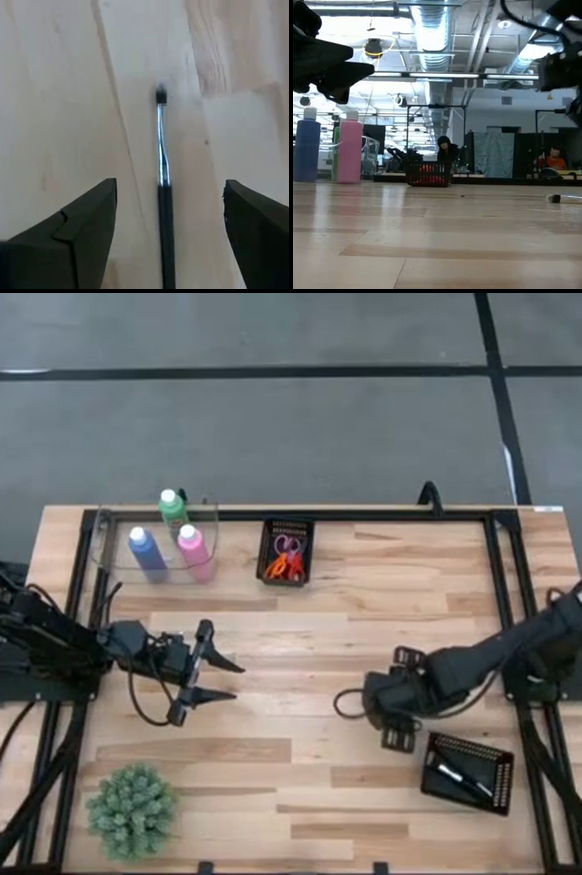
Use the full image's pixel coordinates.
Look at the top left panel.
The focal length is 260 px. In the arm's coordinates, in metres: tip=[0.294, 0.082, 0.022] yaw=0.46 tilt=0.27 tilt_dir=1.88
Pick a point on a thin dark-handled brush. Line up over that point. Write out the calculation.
Thin dark-handled brush: at (162, 160)
Spot straight below the gripper: (160, 172)
Offset right in the image ~ 0.001 m
Offset up in the image ~ 0.006 m
Image right, in the arm's axes = (cos(yaw), sin(yaw)) = (cos(0.46), sin(0.46)) = (0.896, 0.444)
Image up, in the arm's axes = (-sin(yaw), cos(yaw)) = (-0.444, 0.896)
Move = offset right * image right + offset up * image up = 0.001 * (0.896, 0.444) + 0.006 * (-0.444, 0.896) = (-0.002, 0.006) m
Target = tip + move = (0.294, 0.082) + (-0.002, 0.006) = (0.292, 0.088) m
Distance to move = sqrt((-0.002)**2 + 0.006**2) = 0.006 m
Lined up already (within 0.02 m)? 0.006 < 0.02, so yes
